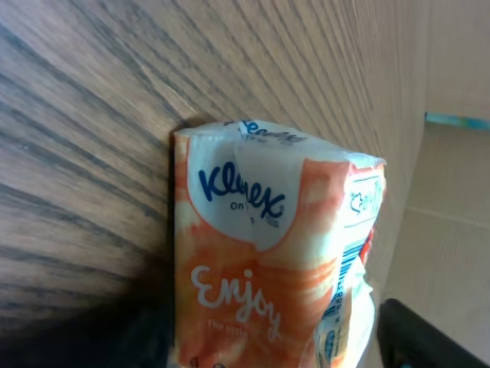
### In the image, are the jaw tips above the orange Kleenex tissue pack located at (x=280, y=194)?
no

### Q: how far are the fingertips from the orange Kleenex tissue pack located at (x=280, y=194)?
1.5 in

